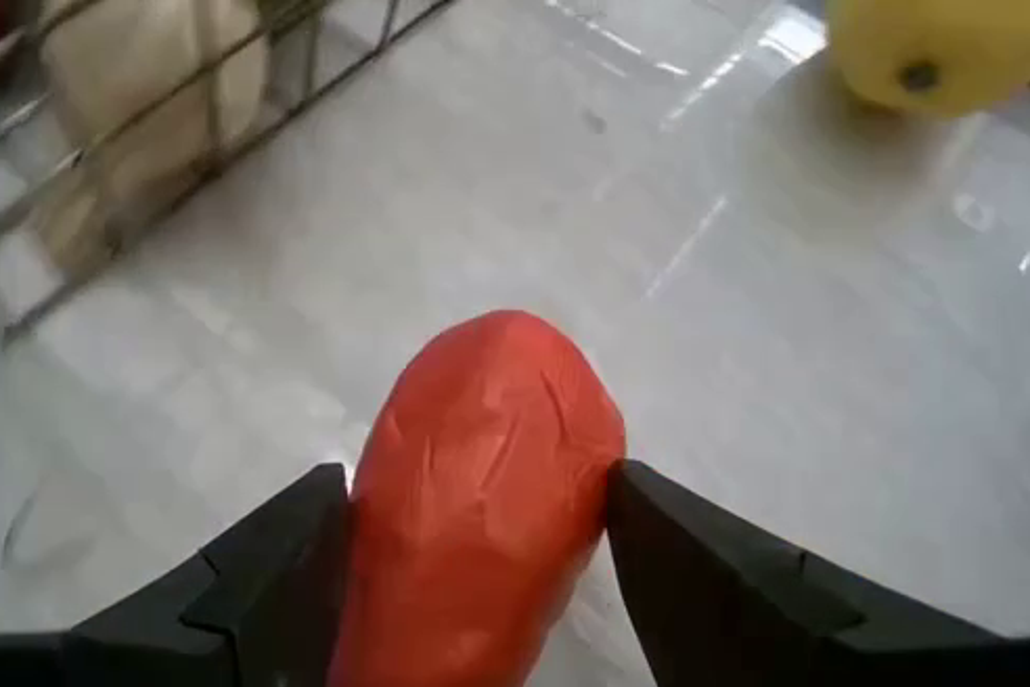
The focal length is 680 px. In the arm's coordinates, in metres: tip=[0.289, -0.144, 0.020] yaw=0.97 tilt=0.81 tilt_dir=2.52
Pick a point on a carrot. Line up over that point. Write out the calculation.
Carrot: at (480, 503)
Spot straight below the gripper: (481, 496)
Gap right in the picture ≈ -0.002 m
Gap up in the picture ≈ -0.005 m
Picture right, in the arm's axes = (cos(yaw), sin(yaw)) = (cos(0.97), sin(0.97)) = (0.565, 0.825)
Picture up, in the arm's axes = (-sin(yaw), cos(yaw)) = (-0.825, 0.565)
Move = gap right * picture right + gap up * picture up = -0.002 * (0.565, 0.825) + (-0.005) * (-0.825, 0.565) = (0.003, -0.004) m
Goal = tip + move = (0.289, -0.144) + (0.003, -0.004) = (0.292, -0.148) m
Length of the move = sqrt(0.003^2 + (-0.004)^2) = 0.005 m
Lined up before the move (within 0.02 m)? 0.005 < 0.02, so yes
